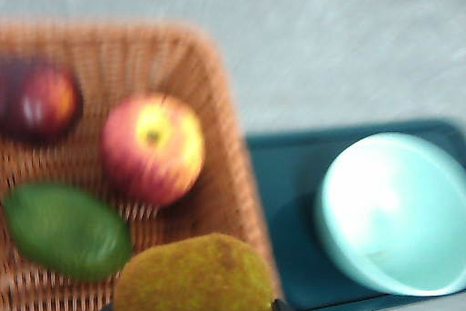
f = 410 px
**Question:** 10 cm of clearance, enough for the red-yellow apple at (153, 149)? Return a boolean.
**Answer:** true

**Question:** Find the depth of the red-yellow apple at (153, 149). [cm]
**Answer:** 26.0 cm

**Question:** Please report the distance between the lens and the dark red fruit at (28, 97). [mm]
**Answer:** 266 mm

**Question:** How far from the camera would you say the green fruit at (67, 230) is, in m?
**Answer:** 0.245 m

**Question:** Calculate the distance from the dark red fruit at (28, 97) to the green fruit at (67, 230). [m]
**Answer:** 0.092 m

